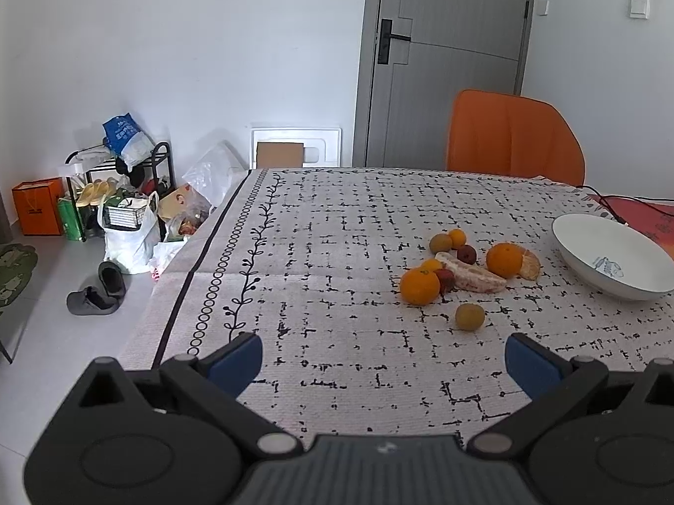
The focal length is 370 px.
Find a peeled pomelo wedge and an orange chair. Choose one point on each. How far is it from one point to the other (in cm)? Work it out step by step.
Peeled pomelo wedge: at (471, 278), depth ≈ 38.1 cm
Orange chair: at (513, 139), depth ≈ 100.0 cm
Offset across the image ≈ 45.1 cm
Depth offset = 100.0 - 38.1 = 61.9 cm
Distance = sqrt(offset across the image^2 + depth offset^2) = sqrt(45.1^2 + 61.9^2) = 76.6 cm
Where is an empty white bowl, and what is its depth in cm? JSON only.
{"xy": [614, 256], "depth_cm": 47.7}
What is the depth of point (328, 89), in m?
1.696
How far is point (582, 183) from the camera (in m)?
0.991
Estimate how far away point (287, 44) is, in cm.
154.4
